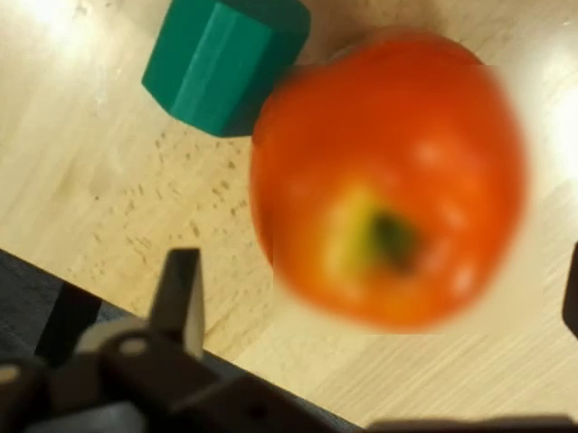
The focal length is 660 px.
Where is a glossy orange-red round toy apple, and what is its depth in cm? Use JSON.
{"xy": [387, 184], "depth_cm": 15.1}
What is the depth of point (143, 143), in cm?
25.4
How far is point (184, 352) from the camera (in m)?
0.106
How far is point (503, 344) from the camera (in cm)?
30.3
